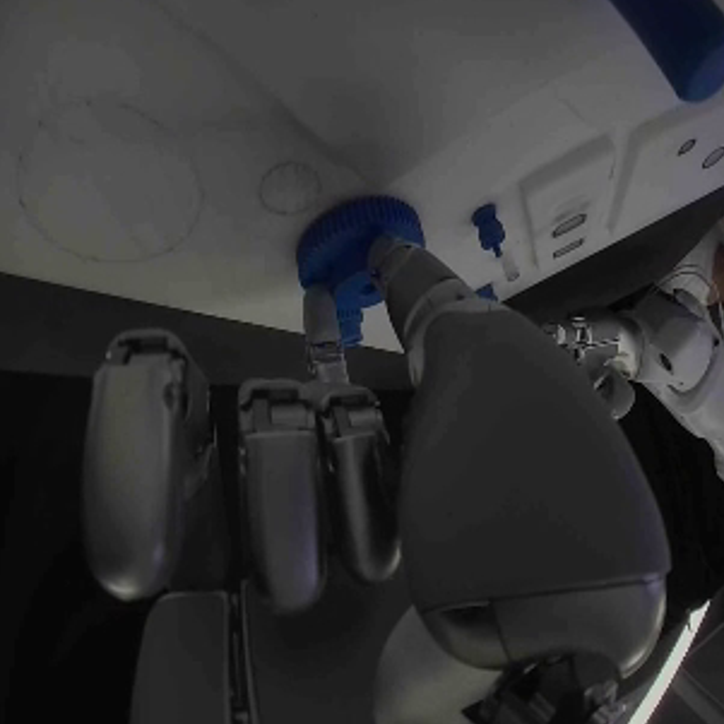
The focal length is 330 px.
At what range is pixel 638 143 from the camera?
0.378 ft

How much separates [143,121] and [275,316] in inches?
5.21

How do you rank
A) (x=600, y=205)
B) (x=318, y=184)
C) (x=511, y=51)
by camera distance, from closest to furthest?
(x=511, y=51)
(x=318, y=184)
(x=600, y=205)

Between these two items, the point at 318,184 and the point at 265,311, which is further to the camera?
the point at 265,311

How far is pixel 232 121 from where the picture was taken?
0.259 feet

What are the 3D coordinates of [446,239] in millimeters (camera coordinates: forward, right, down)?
(174, 47, -55)

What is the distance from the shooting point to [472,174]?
0.13 m

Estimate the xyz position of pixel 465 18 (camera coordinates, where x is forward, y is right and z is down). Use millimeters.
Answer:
(61, 24, -69)

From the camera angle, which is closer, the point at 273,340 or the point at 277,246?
the point at 277,246

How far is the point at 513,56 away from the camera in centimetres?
7.1

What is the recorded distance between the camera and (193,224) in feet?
0.36

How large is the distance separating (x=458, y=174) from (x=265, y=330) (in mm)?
143

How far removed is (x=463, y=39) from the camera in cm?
6.6

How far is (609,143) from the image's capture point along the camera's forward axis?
0.12 m

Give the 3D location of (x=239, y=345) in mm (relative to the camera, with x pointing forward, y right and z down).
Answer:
(217, -84, -9)

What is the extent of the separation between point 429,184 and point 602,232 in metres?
0.18

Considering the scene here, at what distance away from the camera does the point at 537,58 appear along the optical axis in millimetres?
71

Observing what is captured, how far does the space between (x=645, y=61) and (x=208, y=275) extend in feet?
0.66

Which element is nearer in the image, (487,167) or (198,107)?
(198,107)

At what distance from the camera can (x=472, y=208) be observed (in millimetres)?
152

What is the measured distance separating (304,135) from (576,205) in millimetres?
159

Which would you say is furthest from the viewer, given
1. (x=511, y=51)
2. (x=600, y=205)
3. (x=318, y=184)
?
(x=600, y=205)

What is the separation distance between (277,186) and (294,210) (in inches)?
0.56
